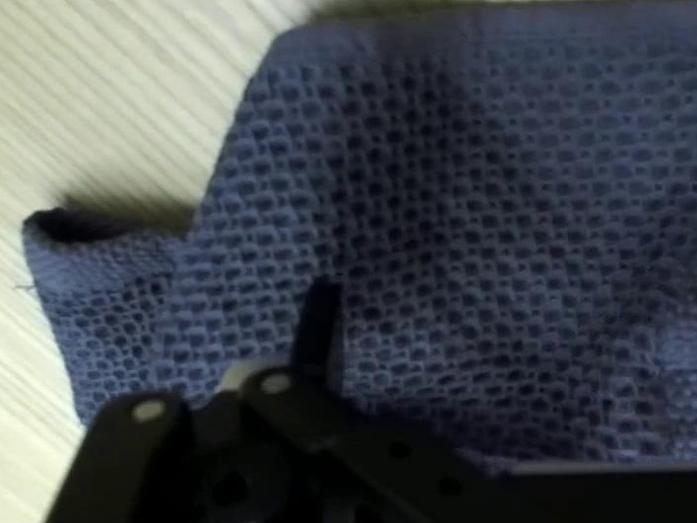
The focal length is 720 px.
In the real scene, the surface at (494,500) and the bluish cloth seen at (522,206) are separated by 92 mm, point to point.
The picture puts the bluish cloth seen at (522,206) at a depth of 160 mm.
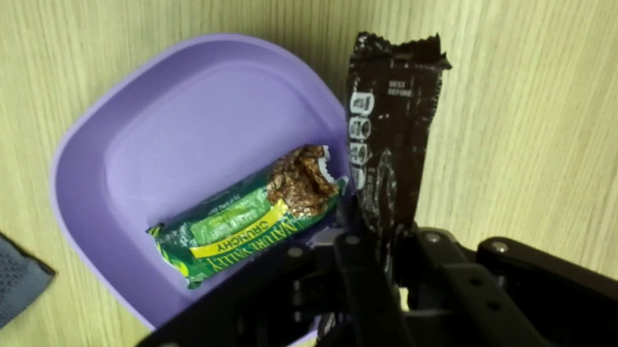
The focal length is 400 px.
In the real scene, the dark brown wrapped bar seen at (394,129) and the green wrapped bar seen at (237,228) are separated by 128 mm, point to point.
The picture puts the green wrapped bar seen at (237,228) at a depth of 228 mm.
